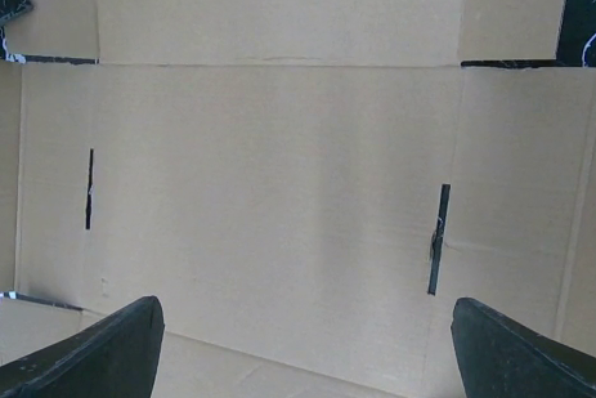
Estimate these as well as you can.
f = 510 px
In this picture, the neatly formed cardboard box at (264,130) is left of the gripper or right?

left

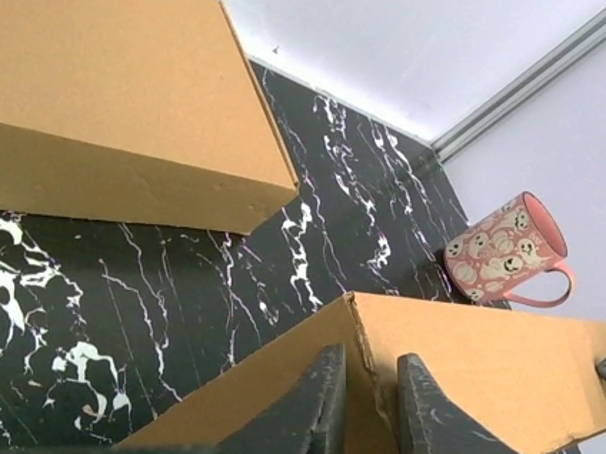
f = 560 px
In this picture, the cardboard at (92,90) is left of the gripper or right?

left

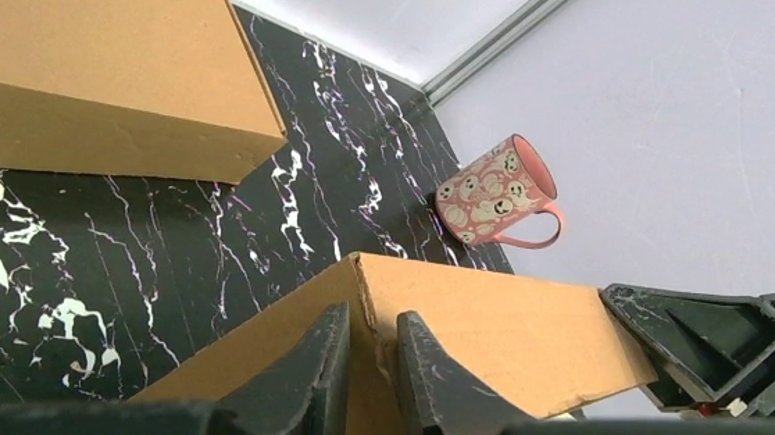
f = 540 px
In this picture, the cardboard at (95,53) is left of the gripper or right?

left

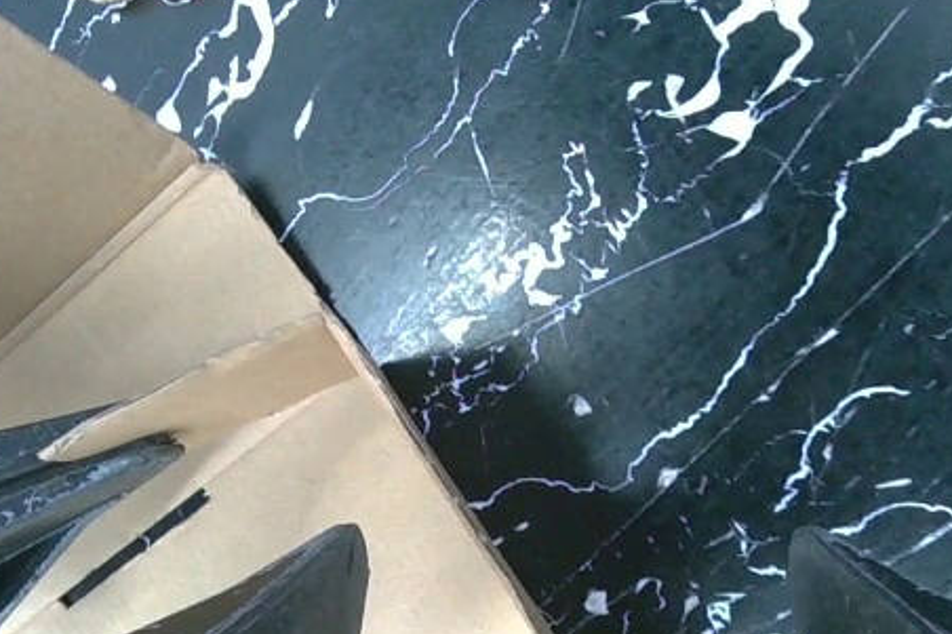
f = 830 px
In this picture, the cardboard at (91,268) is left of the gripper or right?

left

